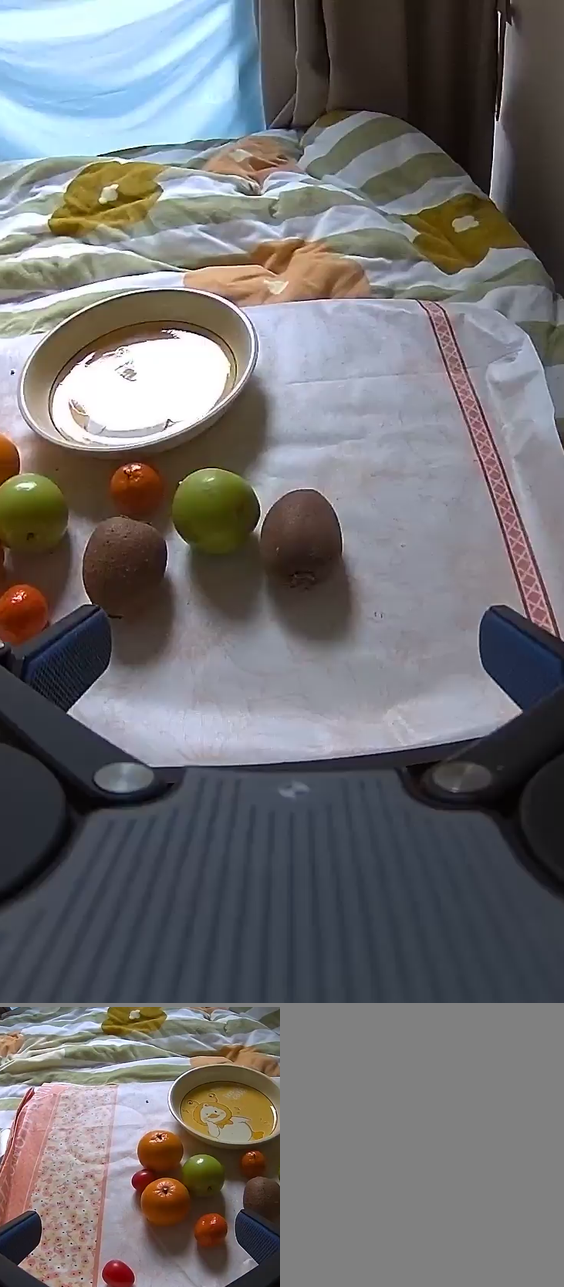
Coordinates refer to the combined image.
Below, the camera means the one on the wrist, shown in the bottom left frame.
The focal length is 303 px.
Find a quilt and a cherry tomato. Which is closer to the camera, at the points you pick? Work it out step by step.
Quilt: at (46, 1038), depth ≈ 110.3 cm
Cherry tomato: at (143, 1180), depth ≈ 38.7 cm
Compare the depths: 38.7 < 110.3
Answer: cherry tomato
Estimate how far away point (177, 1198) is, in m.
0.343
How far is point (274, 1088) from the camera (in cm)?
48.0
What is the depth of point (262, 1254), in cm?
11.1
